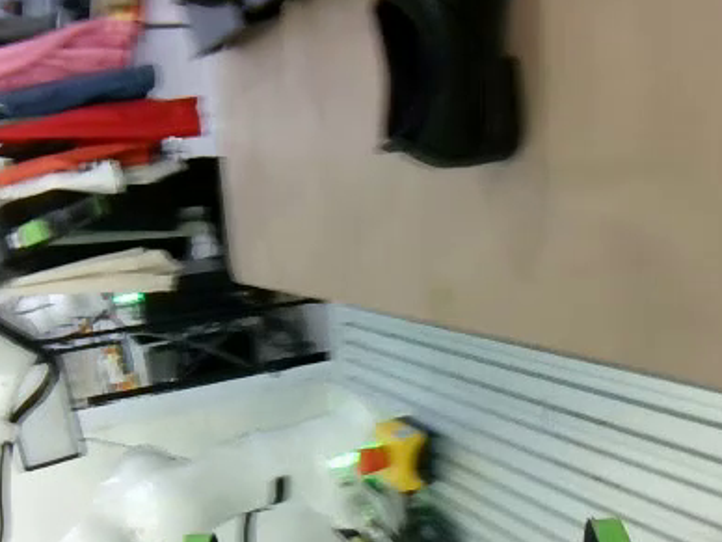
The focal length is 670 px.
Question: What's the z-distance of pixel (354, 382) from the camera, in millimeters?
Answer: It's roughly 1076 mm from the lens.

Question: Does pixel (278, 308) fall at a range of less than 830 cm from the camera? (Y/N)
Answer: Y

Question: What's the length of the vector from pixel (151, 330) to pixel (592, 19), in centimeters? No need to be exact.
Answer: About 277 cm.

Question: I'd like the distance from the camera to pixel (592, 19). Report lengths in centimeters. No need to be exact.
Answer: About 40 cm from the camera.

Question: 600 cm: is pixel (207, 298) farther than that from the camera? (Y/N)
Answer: N

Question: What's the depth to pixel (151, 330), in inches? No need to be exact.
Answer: The depth is 115 in.

